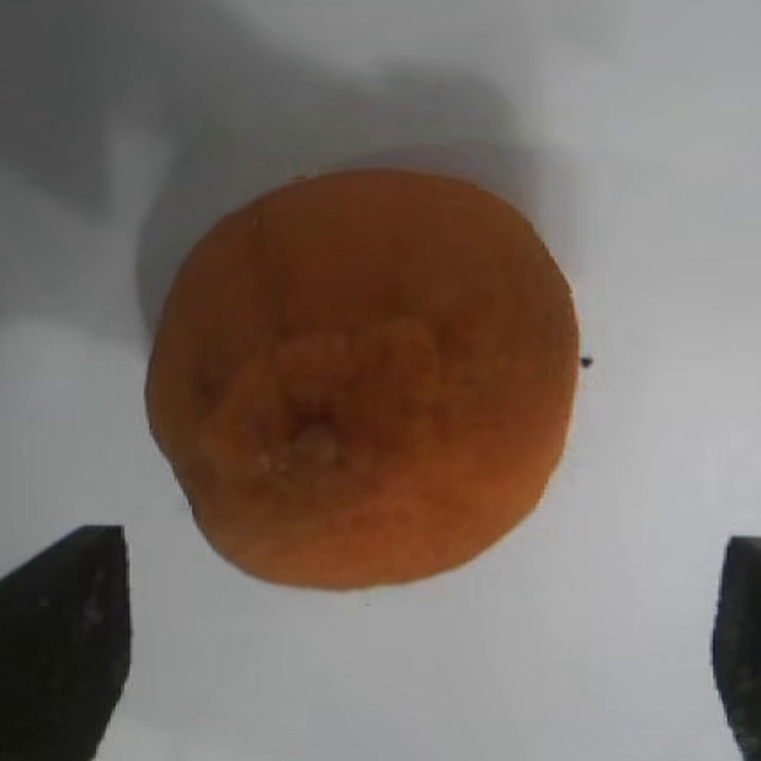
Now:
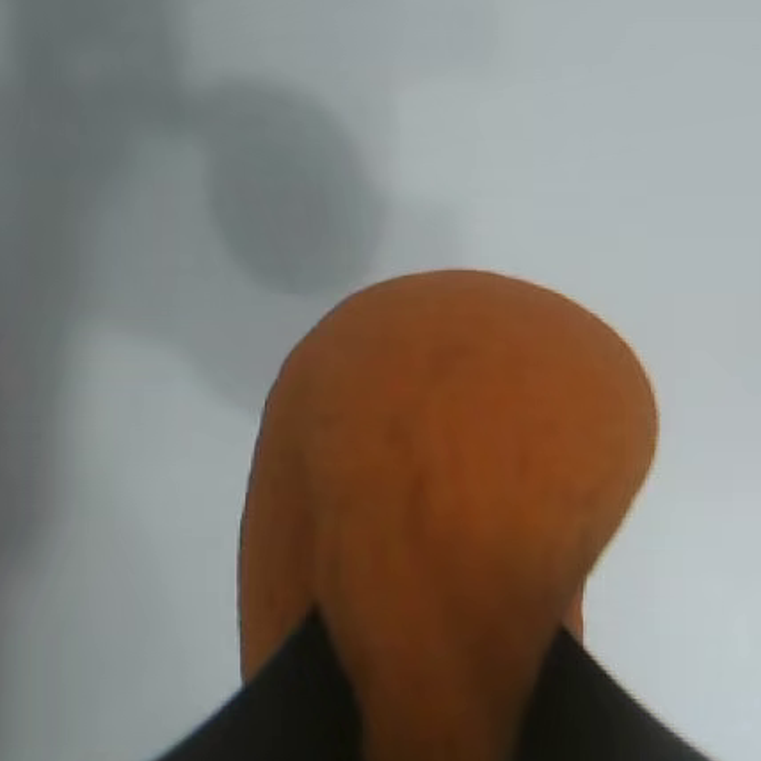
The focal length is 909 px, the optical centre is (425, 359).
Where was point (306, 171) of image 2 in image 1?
out of view
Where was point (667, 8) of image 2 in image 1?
out of view
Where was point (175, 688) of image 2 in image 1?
out of view
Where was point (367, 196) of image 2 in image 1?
out of view
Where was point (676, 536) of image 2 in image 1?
[602, 43]
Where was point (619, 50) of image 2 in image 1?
out of view
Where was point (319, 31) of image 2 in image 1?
out of view
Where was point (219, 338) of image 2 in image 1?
out of view
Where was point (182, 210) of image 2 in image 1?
out of view
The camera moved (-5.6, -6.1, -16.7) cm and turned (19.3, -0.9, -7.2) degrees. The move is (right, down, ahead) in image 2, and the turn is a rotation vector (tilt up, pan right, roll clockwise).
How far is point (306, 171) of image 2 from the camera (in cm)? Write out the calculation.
Same point in image 1: out of view, so can't triangulate
Depth ≈ 35.4 cm
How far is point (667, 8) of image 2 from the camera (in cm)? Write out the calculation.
Same point in image 1: out of view, so can't triangulate
Depth ≈ 33.6 cm
